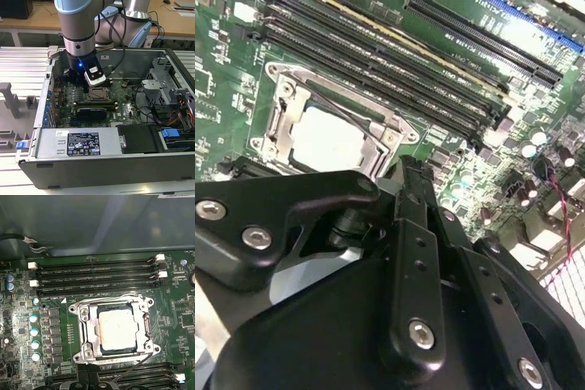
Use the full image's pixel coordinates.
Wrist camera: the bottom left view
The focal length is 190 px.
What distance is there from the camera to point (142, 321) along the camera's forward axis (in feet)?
0.747

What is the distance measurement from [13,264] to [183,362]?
9.10 inches

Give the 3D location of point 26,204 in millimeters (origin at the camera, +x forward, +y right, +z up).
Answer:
(132, -50, 62)

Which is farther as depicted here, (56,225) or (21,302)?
(21,302)

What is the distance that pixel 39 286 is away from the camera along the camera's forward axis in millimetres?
208

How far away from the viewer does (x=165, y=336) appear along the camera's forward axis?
23.7 centimetres

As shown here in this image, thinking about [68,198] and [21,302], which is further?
[21,302]

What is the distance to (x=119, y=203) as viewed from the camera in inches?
5.72

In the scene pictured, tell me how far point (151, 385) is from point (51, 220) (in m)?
0.202

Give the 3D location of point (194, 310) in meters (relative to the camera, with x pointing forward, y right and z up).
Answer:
(0.251, 0.119, -0.023)

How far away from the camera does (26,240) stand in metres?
0.180

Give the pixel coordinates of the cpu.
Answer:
(118, 331)

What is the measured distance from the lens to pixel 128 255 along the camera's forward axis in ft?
0.799

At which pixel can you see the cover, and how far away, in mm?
(84, 335), 214 mm

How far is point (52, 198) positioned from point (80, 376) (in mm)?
124

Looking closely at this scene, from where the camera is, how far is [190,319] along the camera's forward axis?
0.247 metres

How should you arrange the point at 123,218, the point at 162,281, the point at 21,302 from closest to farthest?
the point at 123,218 → the point at 21,302 → the point at 162,281

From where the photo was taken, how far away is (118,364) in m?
0.220

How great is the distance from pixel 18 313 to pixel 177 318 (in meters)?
0.189
